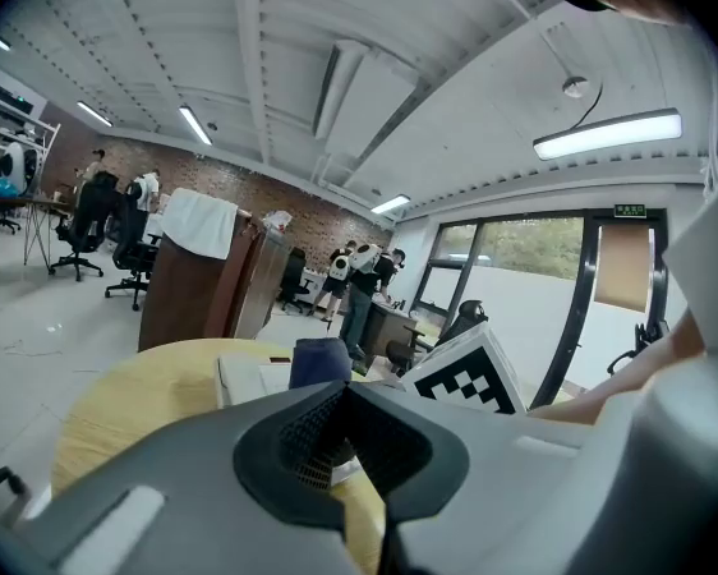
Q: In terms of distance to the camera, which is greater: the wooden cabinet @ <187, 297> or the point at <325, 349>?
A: the wooden cabinet @ <187, 297>
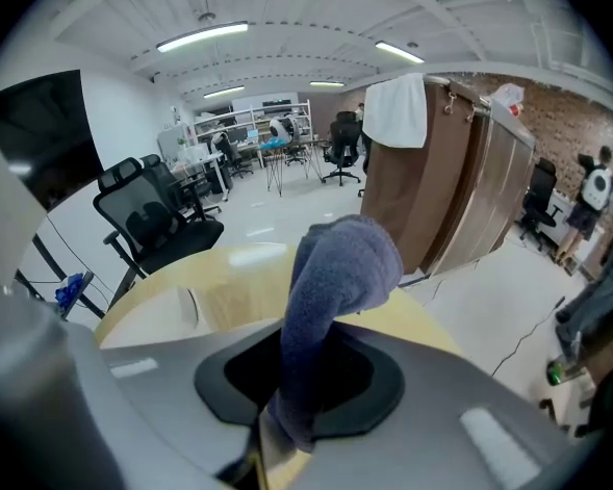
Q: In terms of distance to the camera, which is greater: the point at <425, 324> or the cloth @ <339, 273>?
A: the point at <425, 324>
